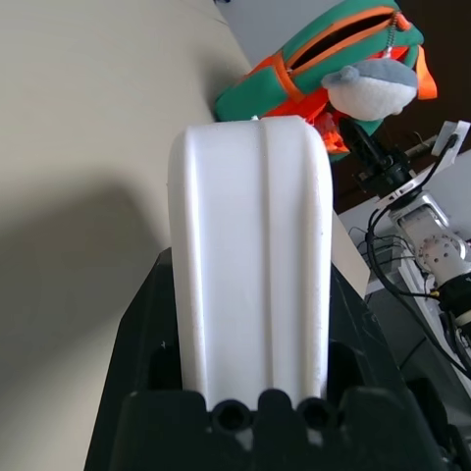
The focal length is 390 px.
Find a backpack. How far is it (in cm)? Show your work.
Position in the image: (358, 29)
Edges: (238, 82), (422, 42)
Size in pixels = √((422 − 238)² + (82 − 42)²) = 188 px
Real size ≈ 22.9 cm
Distance = focal length × real size ÷ size in pixels = 390 × 22.9 ÷ 188 = 47.5 cm
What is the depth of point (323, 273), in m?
0.07
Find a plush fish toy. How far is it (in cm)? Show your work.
Position in the image: (373, 88)
Edges: (331, 103), (416, 76)
Size in pixels = √((416 − 331)² + (103 − 76)²) = 89 px
Real size ≈ 9.5 cm
Distance = focal length × real size ÷ size in pixels = 390 × 9.5 ÷ 89 = 41.6 cm
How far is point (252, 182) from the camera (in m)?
0.07
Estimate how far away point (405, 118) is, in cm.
201.1
